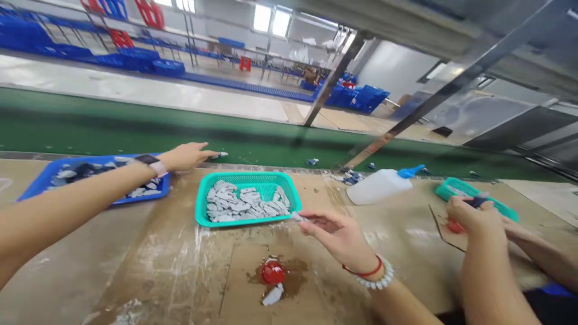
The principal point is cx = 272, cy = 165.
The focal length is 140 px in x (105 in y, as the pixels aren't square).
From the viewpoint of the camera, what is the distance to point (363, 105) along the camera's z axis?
367.0 centimetres

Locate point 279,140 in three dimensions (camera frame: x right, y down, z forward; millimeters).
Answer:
(36, -172, 743)

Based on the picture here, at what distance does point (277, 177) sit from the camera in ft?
1.306

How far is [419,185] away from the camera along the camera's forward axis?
587 millimetres

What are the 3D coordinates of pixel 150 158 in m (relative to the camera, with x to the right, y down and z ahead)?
(-0.222, -0.016, 0.261)

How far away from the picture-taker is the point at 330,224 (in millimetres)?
236

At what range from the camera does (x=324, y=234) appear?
208 millimetres

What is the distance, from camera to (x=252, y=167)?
1.470 feet

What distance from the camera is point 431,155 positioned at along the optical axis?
1178mm

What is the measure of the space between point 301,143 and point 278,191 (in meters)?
0.475

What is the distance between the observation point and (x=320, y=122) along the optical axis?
34.80 inches

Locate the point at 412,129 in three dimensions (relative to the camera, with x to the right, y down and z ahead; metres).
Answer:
(1.089, -0.366, 1.119)

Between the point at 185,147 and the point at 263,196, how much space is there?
0.821 feet

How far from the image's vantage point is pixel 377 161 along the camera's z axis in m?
0.963

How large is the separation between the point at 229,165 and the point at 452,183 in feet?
2.910
